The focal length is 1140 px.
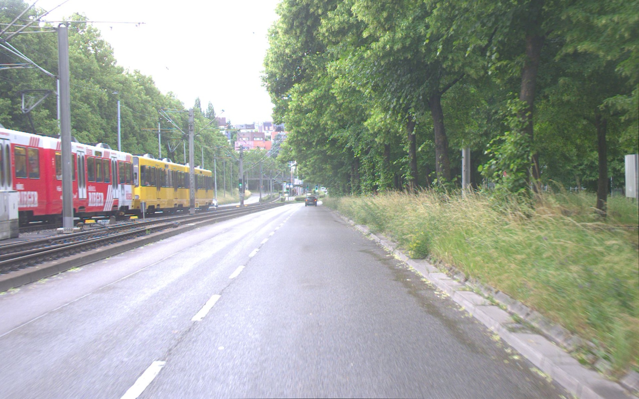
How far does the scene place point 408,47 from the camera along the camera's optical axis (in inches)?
1015

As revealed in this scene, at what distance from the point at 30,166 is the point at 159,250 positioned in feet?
48.0

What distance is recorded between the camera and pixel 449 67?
28.3 m

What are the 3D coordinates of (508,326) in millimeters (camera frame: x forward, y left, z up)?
(11471, -1921, -1309)

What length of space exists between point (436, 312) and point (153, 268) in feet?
28.2

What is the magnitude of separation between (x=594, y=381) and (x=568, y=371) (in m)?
0.46

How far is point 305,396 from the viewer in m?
8.21

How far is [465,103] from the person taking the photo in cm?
4164

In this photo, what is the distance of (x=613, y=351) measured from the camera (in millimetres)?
8834

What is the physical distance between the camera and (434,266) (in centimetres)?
1963

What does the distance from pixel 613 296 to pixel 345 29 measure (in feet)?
60.5

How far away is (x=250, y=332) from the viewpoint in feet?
38.2

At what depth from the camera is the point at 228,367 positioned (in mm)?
9567

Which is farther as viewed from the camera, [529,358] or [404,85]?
[404,85]

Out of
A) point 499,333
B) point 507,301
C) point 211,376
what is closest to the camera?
point 211,376

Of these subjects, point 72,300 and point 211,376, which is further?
point 72,300

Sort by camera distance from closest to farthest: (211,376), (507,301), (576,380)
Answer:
(576,380) < (211,376) < (507,301)

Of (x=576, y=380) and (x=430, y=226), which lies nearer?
(x=576, y=380)

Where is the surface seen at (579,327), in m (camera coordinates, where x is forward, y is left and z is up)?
(9.71, -2.23, -1.11)

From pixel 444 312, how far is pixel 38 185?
97.0ft

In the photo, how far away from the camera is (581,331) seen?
30.9 ft

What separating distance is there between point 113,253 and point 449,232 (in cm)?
799

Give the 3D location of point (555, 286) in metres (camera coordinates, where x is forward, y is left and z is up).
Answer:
(10.85, -2.27, -0.86)
